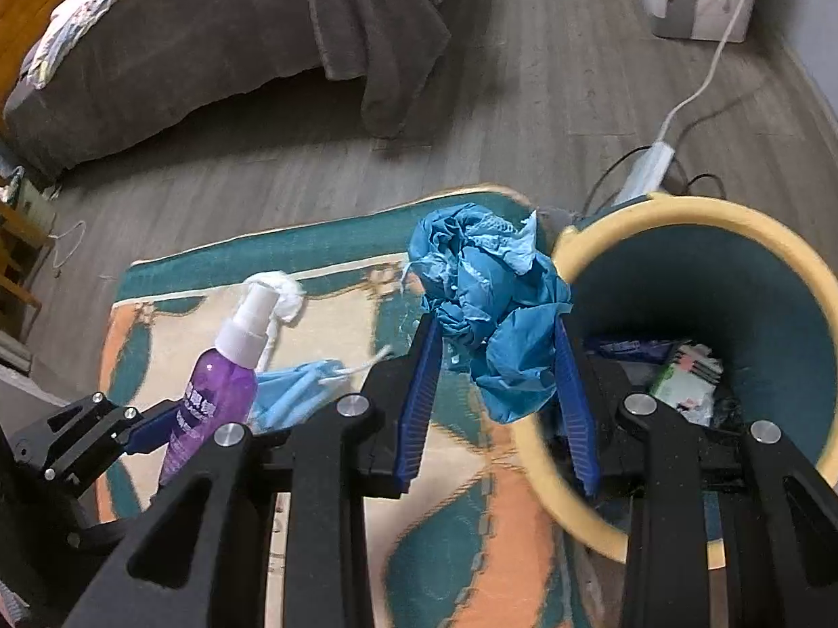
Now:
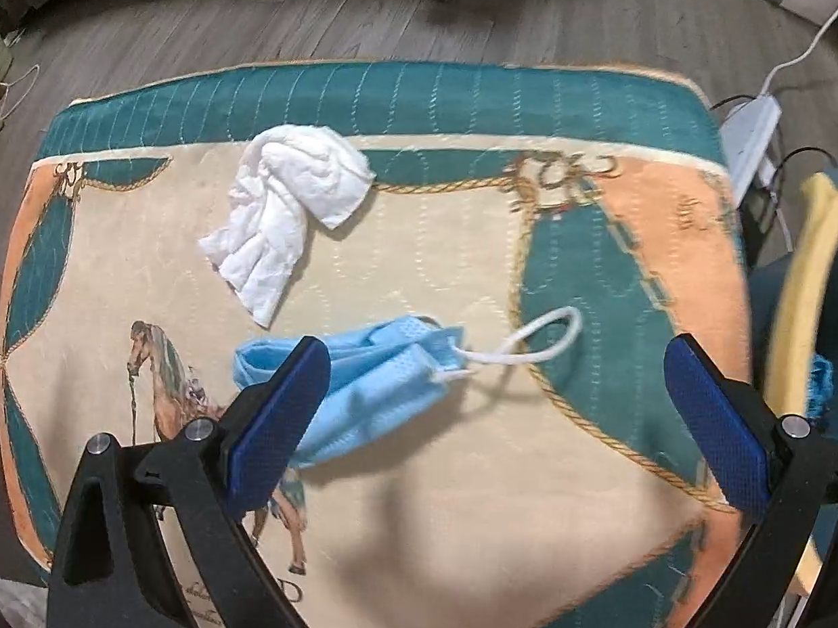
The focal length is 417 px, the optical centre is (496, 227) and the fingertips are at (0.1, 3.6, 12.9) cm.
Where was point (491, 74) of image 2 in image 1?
[356, 225]
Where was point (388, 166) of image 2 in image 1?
[311, 286]
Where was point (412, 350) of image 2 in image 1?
[312, 370]
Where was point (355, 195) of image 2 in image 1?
[296, 304]
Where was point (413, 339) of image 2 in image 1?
[316, 367]
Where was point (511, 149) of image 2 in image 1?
[366, 266]
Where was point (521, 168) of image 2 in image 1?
[370, 276]
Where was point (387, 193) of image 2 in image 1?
[312, 300]
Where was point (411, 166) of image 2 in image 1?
[322, 284]
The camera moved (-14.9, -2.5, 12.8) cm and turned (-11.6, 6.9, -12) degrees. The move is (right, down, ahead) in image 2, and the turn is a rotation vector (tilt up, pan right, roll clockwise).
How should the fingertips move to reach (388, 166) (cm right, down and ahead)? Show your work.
Same point in image 1: (311, 286)
Lens distortion: too large to triangulate
Estimated depth ≈ 18.2 cm
Right of the camera ≈ -4.8 cm
Down from the camera ≈ -2.8 cm
Offset = (right, down, depth) − fingertips = (-4.8, -2.8, 18.2) − (0.1, 3.6, 12.9) = (-4.9, -6.4, 5.3) cm
Between the fingers? no
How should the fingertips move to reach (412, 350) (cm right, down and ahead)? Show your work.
Same point in image 1: (312, 370)
Lens distortion: too large to triangulate
Estimated depth ≈ 13.3 cm
Right of the camera ≈ -2.8 cm
Down from the camera ≈ 4.1 cm
Offset = (right, down, depth) − fingertips = (-2.8, 4.1, 13.3) − (0.1, 3.6, 12.9) = (-2.9, 0.5, 0.4) cm
Between the fingers? maybe
